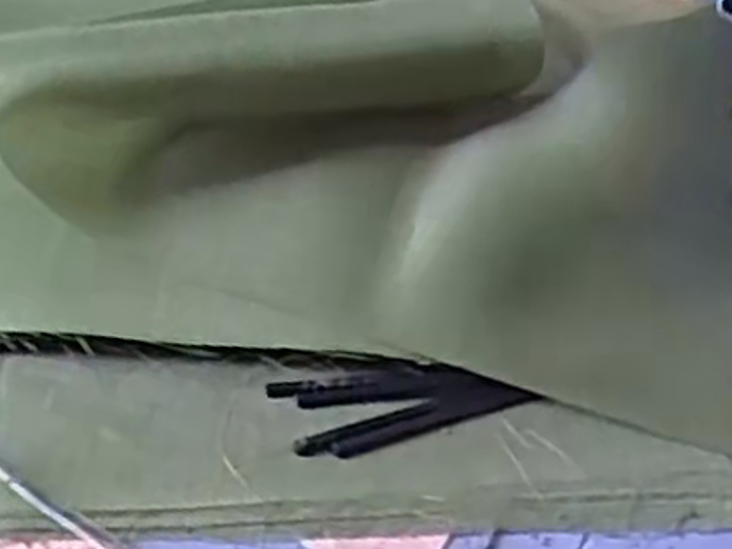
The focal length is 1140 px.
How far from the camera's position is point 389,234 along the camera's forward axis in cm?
114.1

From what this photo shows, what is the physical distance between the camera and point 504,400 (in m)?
1.034

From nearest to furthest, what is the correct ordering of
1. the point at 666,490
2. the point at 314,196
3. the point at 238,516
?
the point at 238,516, the point at 666,490, the point at 314,196

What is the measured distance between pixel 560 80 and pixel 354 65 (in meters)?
0.262

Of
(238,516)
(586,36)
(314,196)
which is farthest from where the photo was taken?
(586,36)

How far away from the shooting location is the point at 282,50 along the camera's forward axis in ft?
3.758

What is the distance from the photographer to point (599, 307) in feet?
3.854

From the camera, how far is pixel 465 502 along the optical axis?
38.31 inches

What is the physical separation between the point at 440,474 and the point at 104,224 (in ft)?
1.263

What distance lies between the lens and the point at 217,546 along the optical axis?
900 mm

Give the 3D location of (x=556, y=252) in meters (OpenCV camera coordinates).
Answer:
(0.187, -0.024, 1.202)

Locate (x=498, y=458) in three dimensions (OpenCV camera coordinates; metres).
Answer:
(0.106, 0.152, 1.000)

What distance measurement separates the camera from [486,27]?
1.331 meters

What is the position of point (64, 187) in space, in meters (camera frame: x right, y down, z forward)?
(-0.317, -0.091, 1.166)

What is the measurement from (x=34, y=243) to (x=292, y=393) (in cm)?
28.0

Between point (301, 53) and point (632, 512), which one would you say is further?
point (301, 53)

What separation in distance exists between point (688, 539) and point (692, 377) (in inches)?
7.55

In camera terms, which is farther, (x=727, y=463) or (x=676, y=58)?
(x=676, y=58)

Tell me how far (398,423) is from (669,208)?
55.2 centimetres

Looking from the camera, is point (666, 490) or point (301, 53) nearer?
point (666, 490)

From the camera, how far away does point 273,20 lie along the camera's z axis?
115.2 centimetres

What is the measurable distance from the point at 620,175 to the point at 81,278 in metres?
0.647

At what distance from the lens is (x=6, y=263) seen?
103.7 cm
